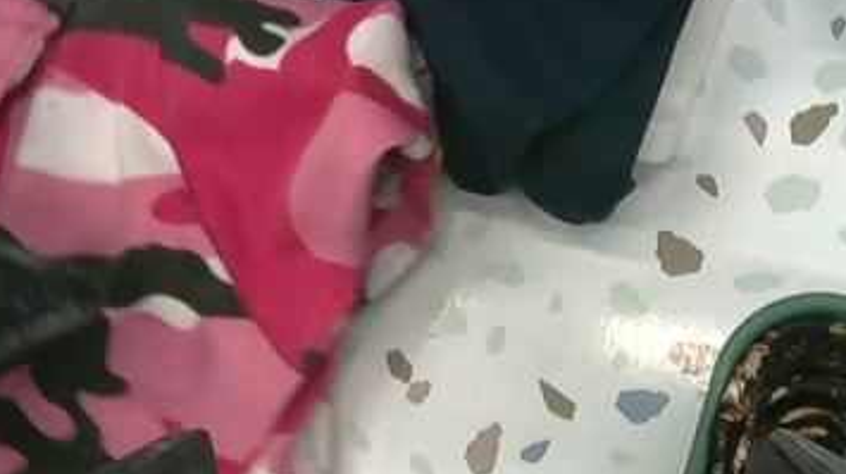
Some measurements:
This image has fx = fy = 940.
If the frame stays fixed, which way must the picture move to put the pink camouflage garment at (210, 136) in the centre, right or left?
right
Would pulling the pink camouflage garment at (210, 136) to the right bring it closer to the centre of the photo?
yes
